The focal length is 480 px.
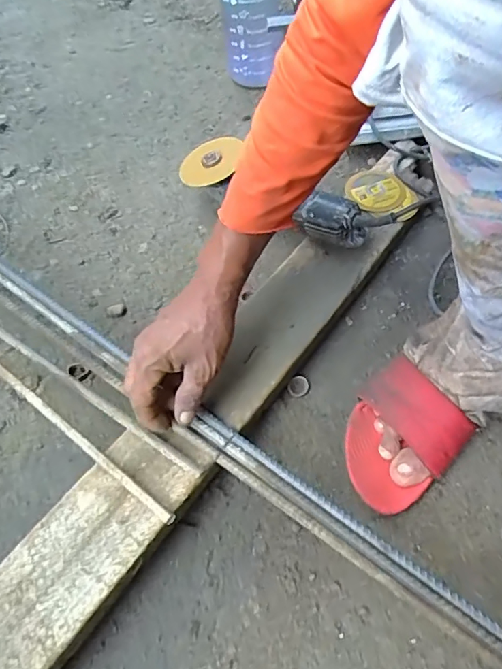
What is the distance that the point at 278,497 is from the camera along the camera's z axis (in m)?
0.444

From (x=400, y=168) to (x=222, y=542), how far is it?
0.532m

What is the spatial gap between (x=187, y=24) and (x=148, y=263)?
74.2 centimetres

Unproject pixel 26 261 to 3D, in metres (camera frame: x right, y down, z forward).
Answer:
(-0.318, -0.112, 0.731)

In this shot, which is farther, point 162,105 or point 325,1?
point 162,105

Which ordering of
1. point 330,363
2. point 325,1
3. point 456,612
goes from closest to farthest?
point 325,1
point 456,612
point 330,363

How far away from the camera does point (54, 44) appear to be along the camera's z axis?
3.612 feet

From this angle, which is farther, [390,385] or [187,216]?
[187,216]

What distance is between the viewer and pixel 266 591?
1.530 feet

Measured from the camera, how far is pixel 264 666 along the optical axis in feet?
1.443

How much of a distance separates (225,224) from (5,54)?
1.000m

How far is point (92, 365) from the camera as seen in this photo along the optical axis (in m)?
0.555

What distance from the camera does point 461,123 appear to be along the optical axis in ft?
0.591

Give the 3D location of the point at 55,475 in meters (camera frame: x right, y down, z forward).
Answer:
(-0.201, 0.144, 0.554)

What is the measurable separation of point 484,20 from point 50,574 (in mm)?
497

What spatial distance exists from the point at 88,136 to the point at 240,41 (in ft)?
1.053

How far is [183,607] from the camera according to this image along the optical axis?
0.472 metres

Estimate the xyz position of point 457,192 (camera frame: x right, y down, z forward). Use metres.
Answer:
(0.119, -0.082, 0.253)

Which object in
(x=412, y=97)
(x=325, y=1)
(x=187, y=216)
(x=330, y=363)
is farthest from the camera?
(x=187, y=216)

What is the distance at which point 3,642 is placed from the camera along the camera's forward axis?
0.431 metres

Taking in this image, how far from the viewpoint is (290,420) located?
0.537m

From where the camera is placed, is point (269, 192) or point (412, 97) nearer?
point (412, 97)

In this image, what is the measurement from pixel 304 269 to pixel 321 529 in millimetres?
298
